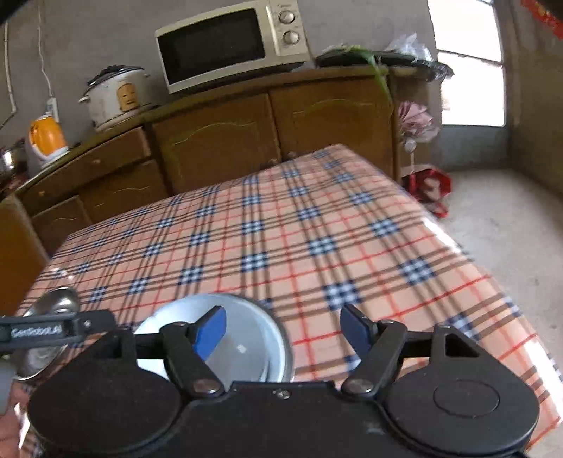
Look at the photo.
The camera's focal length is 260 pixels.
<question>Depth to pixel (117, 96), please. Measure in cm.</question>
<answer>Depth: 71.2 centimeters.</answer>
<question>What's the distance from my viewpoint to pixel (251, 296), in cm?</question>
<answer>Its depth is about 32.3 centimeters.</answer>
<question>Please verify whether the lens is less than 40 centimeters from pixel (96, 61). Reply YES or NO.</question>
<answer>NO</answer>
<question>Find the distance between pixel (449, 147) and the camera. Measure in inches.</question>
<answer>Close to 55.3 inches.</answer>
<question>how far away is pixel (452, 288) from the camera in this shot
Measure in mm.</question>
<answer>It's roughly 255 millimeters from the lens.</answer>
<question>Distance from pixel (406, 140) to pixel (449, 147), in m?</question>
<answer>Straight line: 1.039 meters.</answer>
